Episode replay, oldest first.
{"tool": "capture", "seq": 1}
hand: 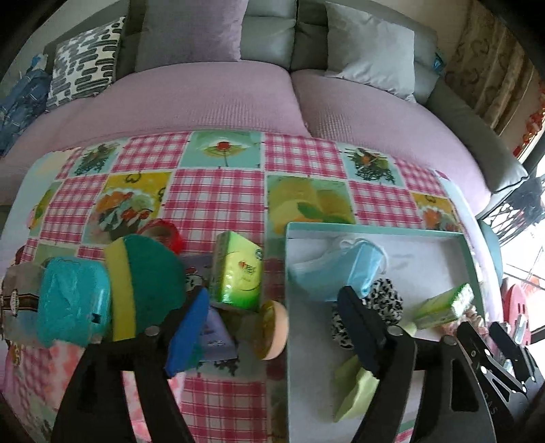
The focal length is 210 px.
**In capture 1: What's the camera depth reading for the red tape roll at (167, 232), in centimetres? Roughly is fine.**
20

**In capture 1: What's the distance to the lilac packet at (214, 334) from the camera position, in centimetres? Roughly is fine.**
15

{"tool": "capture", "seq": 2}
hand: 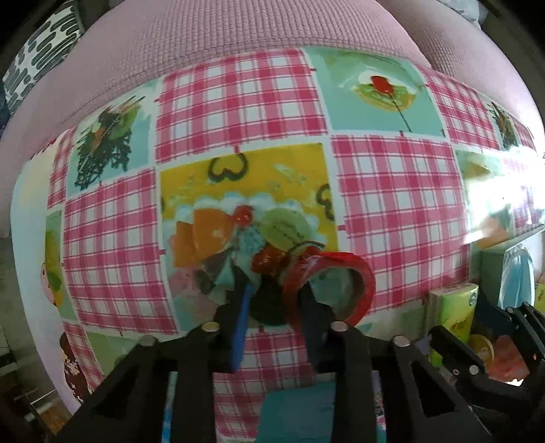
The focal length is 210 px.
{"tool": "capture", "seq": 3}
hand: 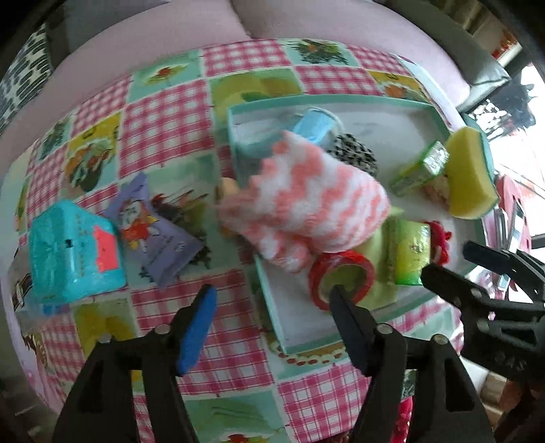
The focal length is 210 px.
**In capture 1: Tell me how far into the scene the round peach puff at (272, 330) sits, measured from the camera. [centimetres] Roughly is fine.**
14

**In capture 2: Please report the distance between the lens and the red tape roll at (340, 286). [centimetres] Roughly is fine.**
13

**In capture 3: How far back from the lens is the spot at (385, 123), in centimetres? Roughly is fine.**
21

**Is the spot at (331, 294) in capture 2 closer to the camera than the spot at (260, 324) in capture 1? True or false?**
true

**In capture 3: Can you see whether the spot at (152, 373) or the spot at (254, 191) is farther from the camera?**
spot at (254, 191)

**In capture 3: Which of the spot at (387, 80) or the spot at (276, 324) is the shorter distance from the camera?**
spot at (276, 324)

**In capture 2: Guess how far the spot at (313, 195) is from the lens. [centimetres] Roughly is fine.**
13

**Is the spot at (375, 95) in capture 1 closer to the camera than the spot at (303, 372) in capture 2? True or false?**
false

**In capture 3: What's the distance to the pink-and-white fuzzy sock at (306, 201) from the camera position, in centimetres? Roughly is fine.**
9

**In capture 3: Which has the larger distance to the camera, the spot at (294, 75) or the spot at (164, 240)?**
spot at (294, 75)

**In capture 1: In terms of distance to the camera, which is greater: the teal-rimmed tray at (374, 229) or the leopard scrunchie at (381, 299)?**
teal-rimmed tray

